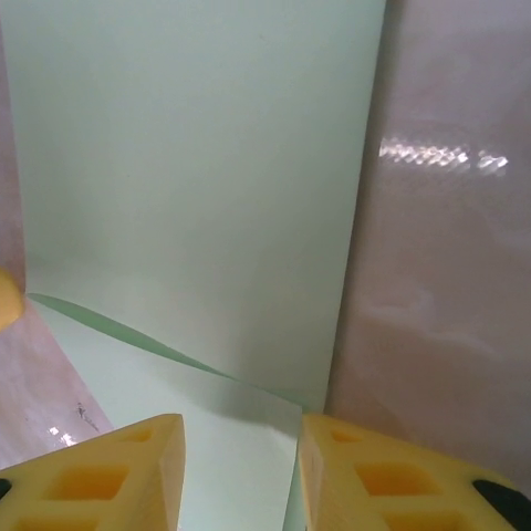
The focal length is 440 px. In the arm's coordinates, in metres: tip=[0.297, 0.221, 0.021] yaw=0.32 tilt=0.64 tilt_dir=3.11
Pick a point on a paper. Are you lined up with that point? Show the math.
Paper: pixel (189, 132)
Spot straight below the gripper: (271, 410)
Gap right in the picture ~ -0.020 m
Gap up in the picture ~ 0.063 m
Picture right, in the arm's axes = (cos(yaw), sin(yaw)) = (cos(0.32), sin(0.32)) = (0.949, 0.315)
Picture up, in the arm's axes = (-sin(yaw), cos(yaw)) = (-0.315, 0.949)
Move = gap right * picture right + gap up * picture up = -0.020 * (0.949, 0.315) + 0.063 * (-0.315, 0.949) = (-0.039, 0.053) m
Target = tip + move = (0.297, 0.221) + (-0.039, 0.053) = (0.258, 0.274) m
Length of the move = sqrt((-0.039)**2 + 0.053**2) = 0.066 m
Lined up (within 0.02 m)? 0.066 >= 0.02, so no
